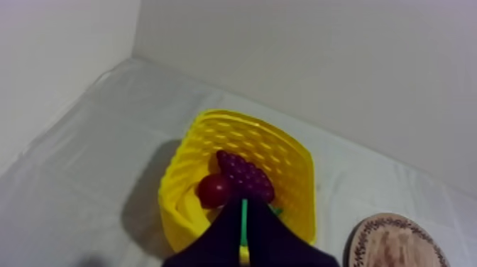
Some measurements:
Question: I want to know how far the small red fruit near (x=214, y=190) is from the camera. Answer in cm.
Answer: 38.2 cm

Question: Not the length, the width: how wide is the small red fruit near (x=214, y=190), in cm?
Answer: 4.7 cm

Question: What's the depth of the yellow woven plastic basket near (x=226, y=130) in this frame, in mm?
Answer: 436 mm

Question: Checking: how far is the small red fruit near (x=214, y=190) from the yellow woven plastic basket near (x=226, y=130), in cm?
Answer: 10.2 cm

